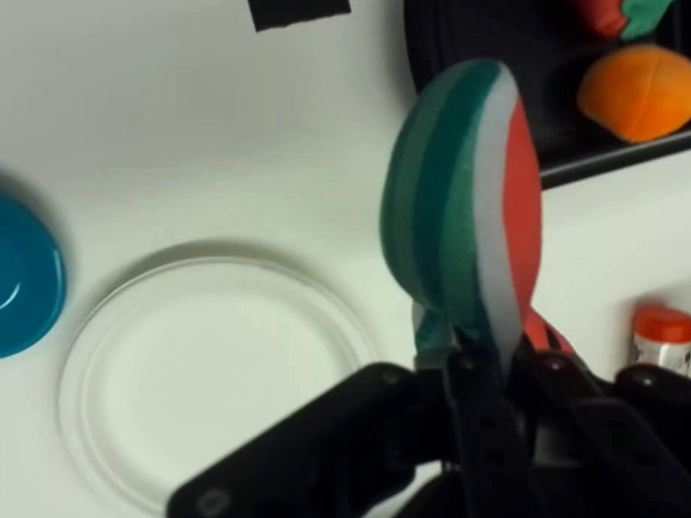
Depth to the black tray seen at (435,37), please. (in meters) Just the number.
0.268
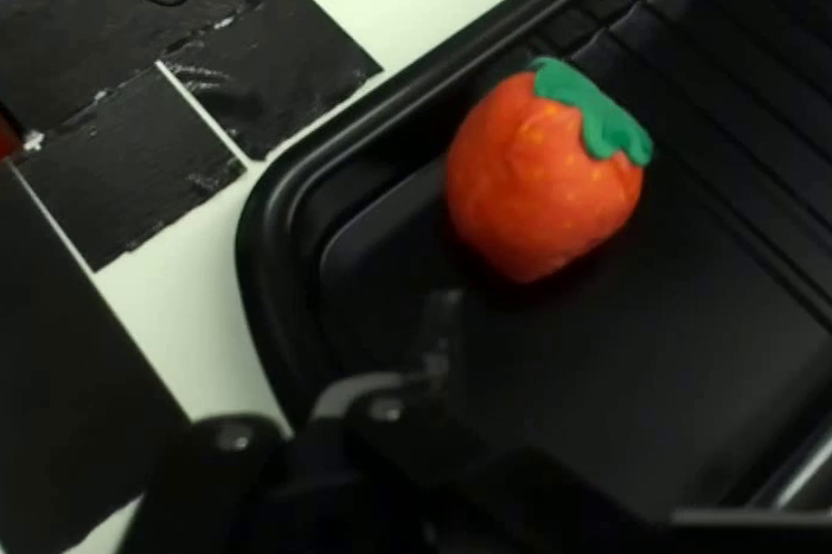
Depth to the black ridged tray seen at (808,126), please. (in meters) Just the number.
0.269
